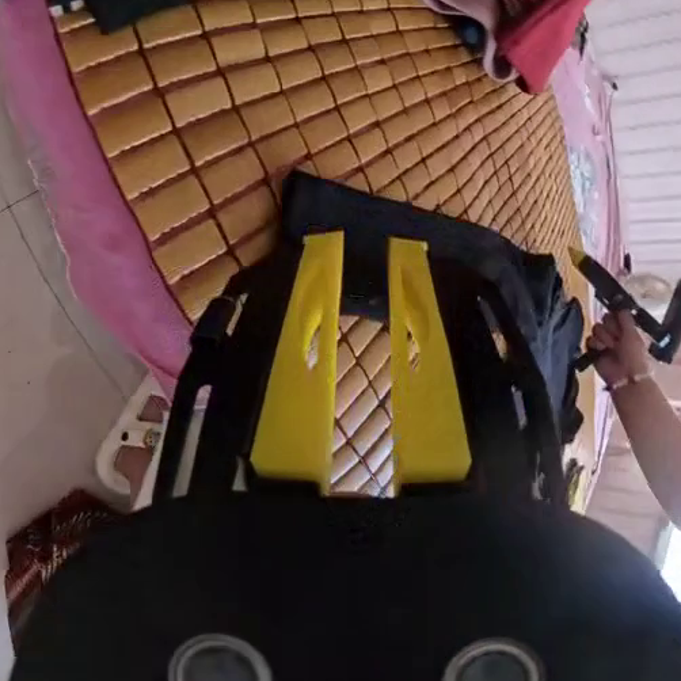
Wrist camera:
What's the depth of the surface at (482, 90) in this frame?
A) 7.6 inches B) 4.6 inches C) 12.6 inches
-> C
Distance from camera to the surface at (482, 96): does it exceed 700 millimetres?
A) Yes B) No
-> B
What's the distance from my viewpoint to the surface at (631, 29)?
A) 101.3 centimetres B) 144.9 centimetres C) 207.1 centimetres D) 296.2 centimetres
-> A
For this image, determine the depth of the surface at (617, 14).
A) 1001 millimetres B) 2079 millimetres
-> A
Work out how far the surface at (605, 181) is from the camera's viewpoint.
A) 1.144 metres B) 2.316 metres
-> A
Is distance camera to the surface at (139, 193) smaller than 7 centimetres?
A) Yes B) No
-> B
